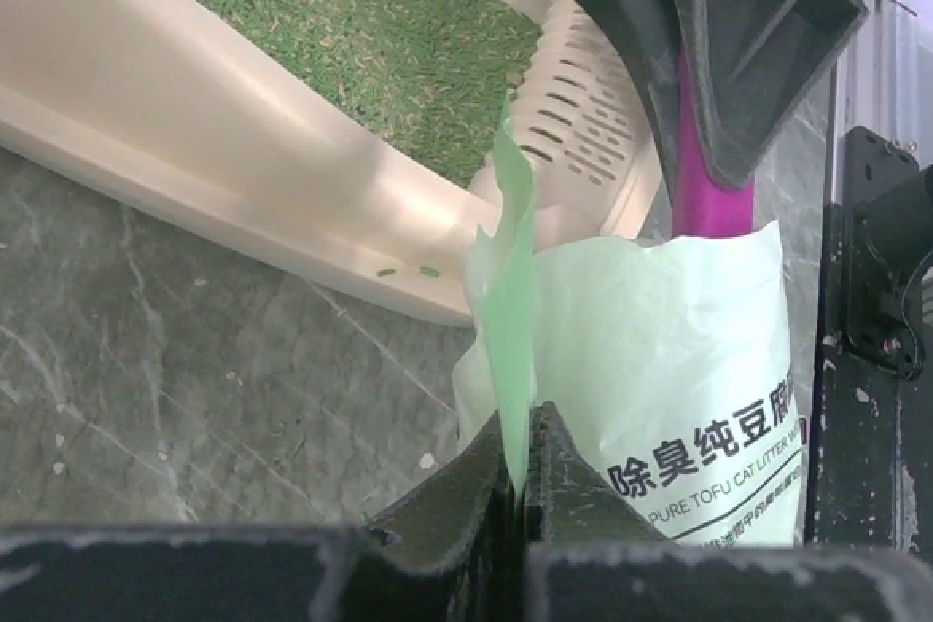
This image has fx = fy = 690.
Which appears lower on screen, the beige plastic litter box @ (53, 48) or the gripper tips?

The gripper tips

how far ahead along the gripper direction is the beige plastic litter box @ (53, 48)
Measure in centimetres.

11.8 cm

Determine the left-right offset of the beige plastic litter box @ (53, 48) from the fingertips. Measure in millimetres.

Left: 151 mm

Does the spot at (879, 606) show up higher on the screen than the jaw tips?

No

